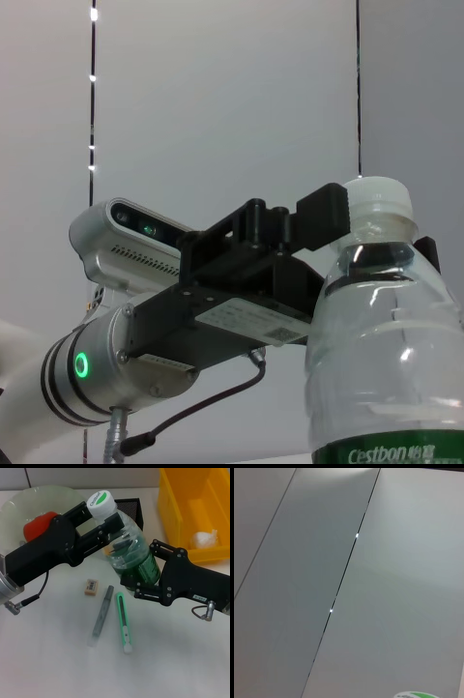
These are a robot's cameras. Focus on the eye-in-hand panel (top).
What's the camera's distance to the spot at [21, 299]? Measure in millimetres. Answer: Approx. 767 mm
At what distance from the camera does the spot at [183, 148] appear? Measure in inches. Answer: Approx. 32.9 in
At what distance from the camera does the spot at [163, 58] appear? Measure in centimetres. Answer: Approx. 83.8 cm
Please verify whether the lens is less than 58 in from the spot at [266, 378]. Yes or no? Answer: Yes
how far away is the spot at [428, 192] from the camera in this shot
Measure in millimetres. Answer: Approx. 751 mm
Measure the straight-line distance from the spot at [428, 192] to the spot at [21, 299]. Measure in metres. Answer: Approx. 0.541 m
